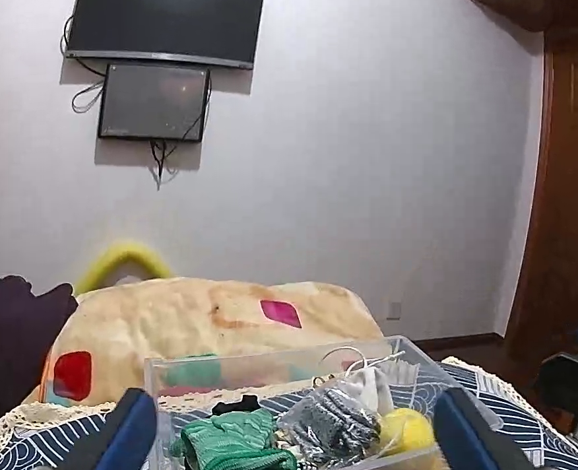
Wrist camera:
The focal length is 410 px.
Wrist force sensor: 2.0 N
If you measured straight from the green knitted pouch at (240, 453) to the blanket-covered cushion at (217, 335) with a ruler, what would you get? Answer in m.
=> 0.550
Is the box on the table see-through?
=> Yes, the box is transparent.
What's the z-distance of the spot at (454, 317) from the camera? Answer in m.
=> 2.197
The yellow ball at (408, 430) — depth? Answer in m.
=> 0.252
Is the blanket-covered cushion at (217, 335) at less than 0.5 metres from the camera?
=> Nope
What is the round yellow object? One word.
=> Ball
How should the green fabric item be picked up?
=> Pinch a fold and lift gently.
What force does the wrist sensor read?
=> 2.0 N
